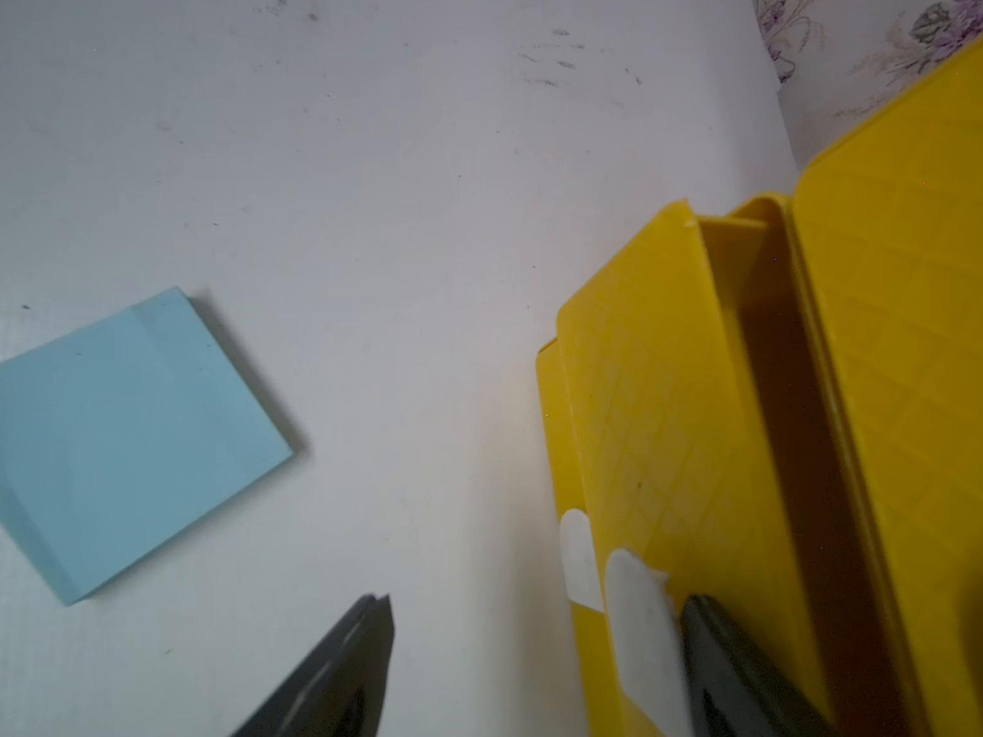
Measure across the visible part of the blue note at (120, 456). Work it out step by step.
Real size ~ 7.9 cm
Edge pixels: (44, 345), (173, 534)
Size in the image = sqrt((173 - 44)**2 + (534 - 345)**2) = 229 px
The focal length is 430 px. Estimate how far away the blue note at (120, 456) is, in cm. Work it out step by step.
Depth = focal length * real size / size in the image = 430 * 7.9 / 229 = 14.8 cm
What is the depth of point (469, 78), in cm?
26.1
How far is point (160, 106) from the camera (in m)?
0.188
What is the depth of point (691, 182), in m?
0.325
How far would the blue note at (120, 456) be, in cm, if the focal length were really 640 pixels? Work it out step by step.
Depth = focal length * real size / size in the image = 640 * 7.9 / 229 = 22.1 cm
